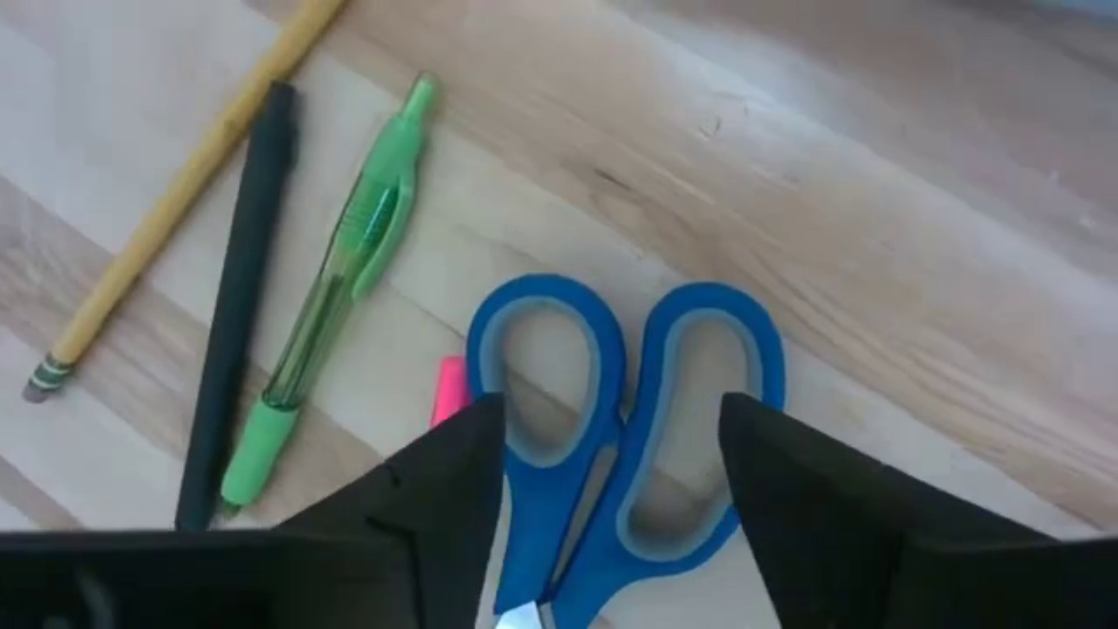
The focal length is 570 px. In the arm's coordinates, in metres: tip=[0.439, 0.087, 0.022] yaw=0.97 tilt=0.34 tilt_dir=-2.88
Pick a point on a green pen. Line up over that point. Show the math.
Green pen: at (341, 282)
Spot straight below the gripper: (634, 380)
Error right in the image ≈ -0.079 m
Error up in the image ≈ 0.022 m
Image right, in the arm's axes = (cos(yaw), sin(yaw)) = (cos(0.97), sin(0.97)) = (0.565, 0.825)
Image up, in the arm's axes = (-sin(yaw), cos(yaw)) = (-0.825, 0.565)
Move = error right × image right + error up × image up = -0.079 × (0.565, 0.825) + 0.022 × (-0.825, 0.565) = (-0.063, -0.053) m
Goal = tip + move = (0.439, 0.087) + (-0.063, -0.053) = (0.376, 0.034) m
Length of the move = √((-0.063)² + (-0.053)²) = 0.082 m
Lined up before the move (within 0.02 m)? 0.082 ≥ 0.02, so no
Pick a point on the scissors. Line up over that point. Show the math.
Scissors: at (612, 402)
Spot straight below the gripper: (634, 380)
Error right in the image ≈ -0.005 m
Error up in the image ≈ -0.005 m
Image right, in the arm's axes = (cos(yaw), sin(yaw)) = (cos(0.97), sin(0.97)) = (0.565, 0.825)
Image up, in the arm's axes = (-sin(yaw), cos(yaw)) = (-0.825, 0.565)
Move = error right × image right + error up × image up = -0.005 × (0.565, 0.825) + (-0.005) × (-0.825, 0.565) = (0.001, -0.007) m
Goal = tip + move = (0.439, 0.087) + (0.001, -0.007) = (0.440, 0.080) m
Length of the move = √(0.001² + (-0.007)²) = 0.007 m
Lined up before the move (within 0.02 m)? 0.007 < 0.02, so yes
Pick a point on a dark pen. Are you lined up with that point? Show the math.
Dark pen: at (236, 332)
Spot straight below the gripper: (634, 380)
Error right in the image ≈ -0.114 m
Error up in the image ≈ 0.008 m
Image right, in the arm's axes = (cos(yaw), sin(yaw)) = (cos(0.97), sin(0.97)) = (0.565, 0.825)
Image up, in the arm's axes = (-sin(yaw), cos(yaw)) = (-0.825, 0.565)
Move = error right × image right + error up × image up = -0.114 × (0.565, 0.825) + 0.008 × (-0.825, 0.565) = (-0.071, -0.090) m
Goal = tip + move = (0.439, 0.087) + (-0.071, -0.090) = (0.368, -0.003) m
Length of the move = √((-0.071)² + (-0.090)²) = 0.115 m
Lined up (within 0.02 m)? 0.115 ≥ 0.02, so no
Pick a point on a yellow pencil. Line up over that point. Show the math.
Yellow pencil: at (177, 194)
Spot straight below the gripper: (634, 380)
Error right in the image ≈ -0.136 m
Error up in the image ≈ 0.048 m
Image right, in the arm's axes = (cos(yaw), sin(yaw)) = (cos(0.97), sin(0.97)) = (0.565, 0.825)
Image up, in the arm's axes = (-sin(yaw), cos(yaw)) = (-0.825, 0.565)
Move = error right × image right + error up × image up = -0.136 × (0.565, 0.825) + 0.048 × (-0.825, 0.565) = (-0.116, -0.085) m
Goal = tip + move = (0.439, 0.087) + (-0.116, -0.085) = (0.323, 0.002) m
Length of the move = √((-0.116)² + (-0.085)²) = 0.144 m
Lined up before the move (within 0.02 m)? 0.144 ≥ 0.02, so no
